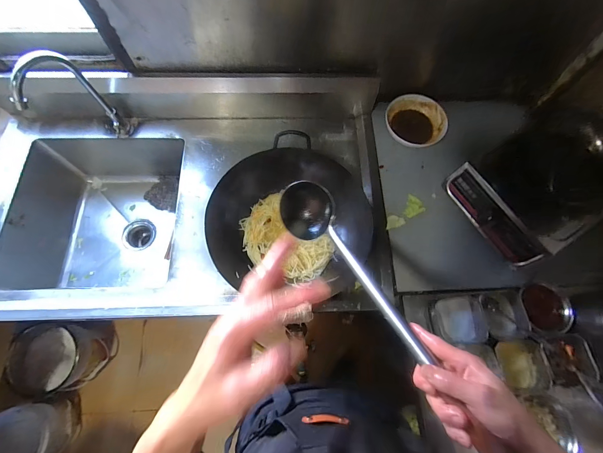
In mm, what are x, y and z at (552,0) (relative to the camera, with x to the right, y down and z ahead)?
(700, -629, 807)

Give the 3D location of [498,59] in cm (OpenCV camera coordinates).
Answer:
(63.6, -53.9, 93.6)

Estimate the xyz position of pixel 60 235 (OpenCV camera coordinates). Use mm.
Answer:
(-832, 31, 1000)

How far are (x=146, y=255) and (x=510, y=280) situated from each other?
127.0 cm

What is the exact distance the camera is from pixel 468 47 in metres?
0.950

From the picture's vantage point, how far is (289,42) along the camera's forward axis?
914 mm

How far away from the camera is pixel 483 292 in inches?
29.23

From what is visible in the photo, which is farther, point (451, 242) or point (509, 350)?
point (451, 242)

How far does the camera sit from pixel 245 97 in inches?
35.67

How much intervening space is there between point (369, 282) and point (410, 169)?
52.8 cm

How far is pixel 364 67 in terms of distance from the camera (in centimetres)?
86.0

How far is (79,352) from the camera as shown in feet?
3.910

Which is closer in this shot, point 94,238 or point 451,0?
point 451,0

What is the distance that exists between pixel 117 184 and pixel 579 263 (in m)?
1.470

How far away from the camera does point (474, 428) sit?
0.319 m

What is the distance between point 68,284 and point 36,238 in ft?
0.653

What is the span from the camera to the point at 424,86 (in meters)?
1.055

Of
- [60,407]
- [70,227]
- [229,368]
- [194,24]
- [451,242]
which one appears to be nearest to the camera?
[229,368]

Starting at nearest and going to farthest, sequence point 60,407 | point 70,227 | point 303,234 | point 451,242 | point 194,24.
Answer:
point 303,234, point 194,24, point 451,242, point 70,227, point 60,407

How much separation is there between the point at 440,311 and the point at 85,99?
1.179 metres

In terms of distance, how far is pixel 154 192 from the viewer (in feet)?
3.533

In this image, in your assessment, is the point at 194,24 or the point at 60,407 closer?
the point at 194,24

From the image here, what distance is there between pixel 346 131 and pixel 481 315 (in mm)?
632
